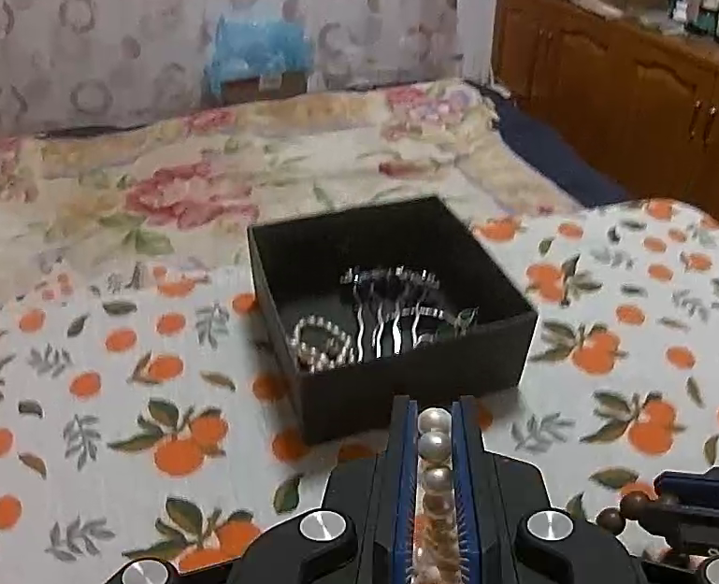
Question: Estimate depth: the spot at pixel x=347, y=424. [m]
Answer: 0.288 m.

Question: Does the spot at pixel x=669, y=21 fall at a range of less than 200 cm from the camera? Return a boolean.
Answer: True

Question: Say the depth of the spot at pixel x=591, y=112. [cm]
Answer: 176.9 cm.

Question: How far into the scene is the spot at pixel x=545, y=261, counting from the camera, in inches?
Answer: 16.3 in.

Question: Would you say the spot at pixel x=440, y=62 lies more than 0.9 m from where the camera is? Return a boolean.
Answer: True

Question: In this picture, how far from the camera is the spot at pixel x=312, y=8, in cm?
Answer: 194.2 cm.

